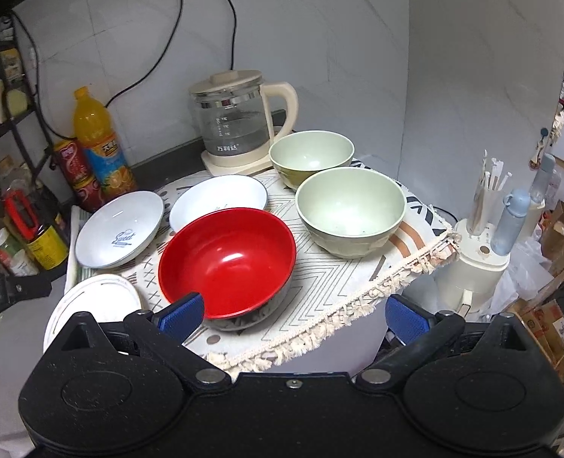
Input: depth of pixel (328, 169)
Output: Estimated at 17 inches.
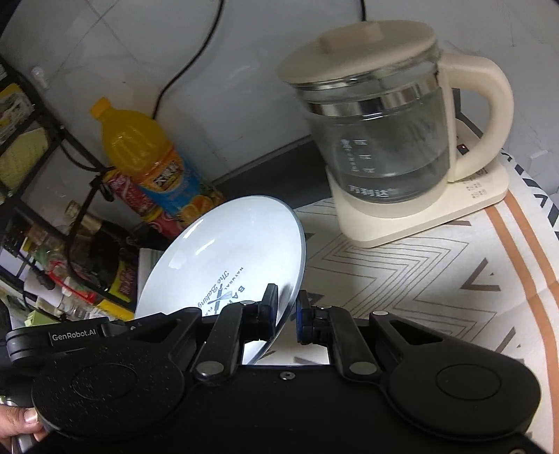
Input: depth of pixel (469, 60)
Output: Estimated at 5 inches.
